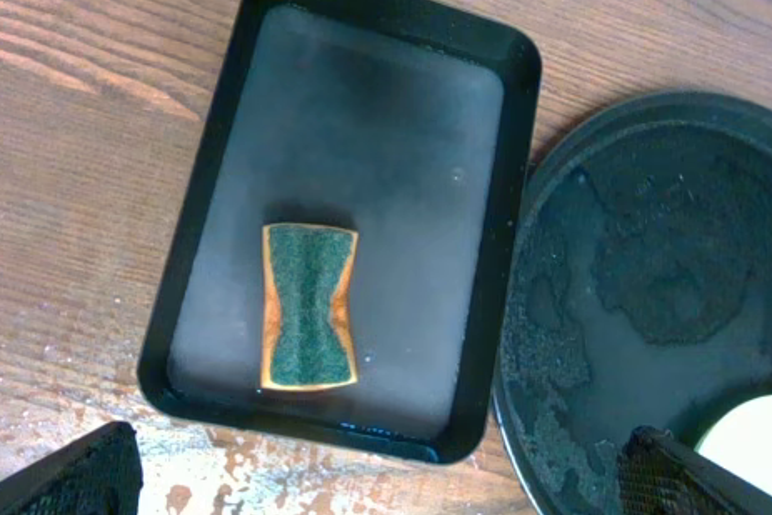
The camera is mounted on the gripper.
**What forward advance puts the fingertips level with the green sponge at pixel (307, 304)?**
19.0 cm

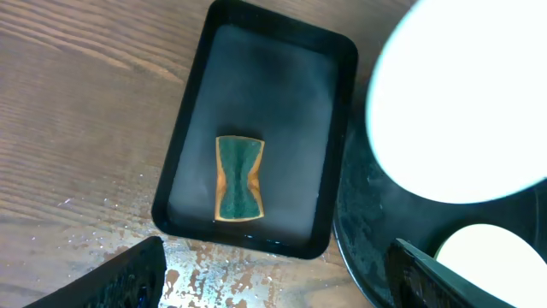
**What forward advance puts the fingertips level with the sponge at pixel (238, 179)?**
18.8 cm

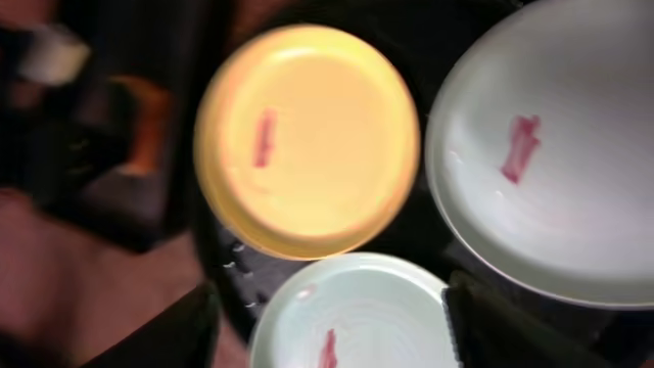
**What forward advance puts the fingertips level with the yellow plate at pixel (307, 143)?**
19.7 cm

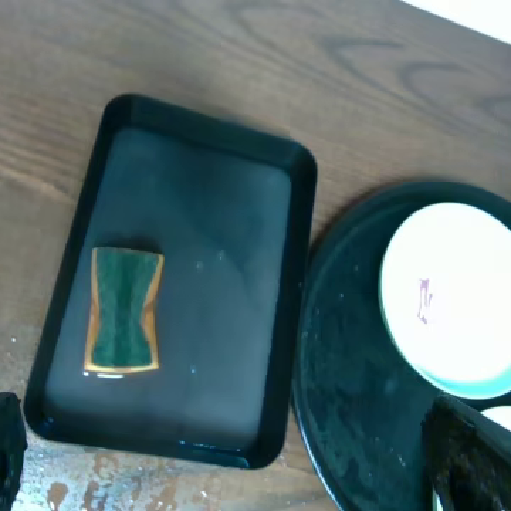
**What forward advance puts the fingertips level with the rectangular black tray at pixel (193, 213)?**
31.3 cm

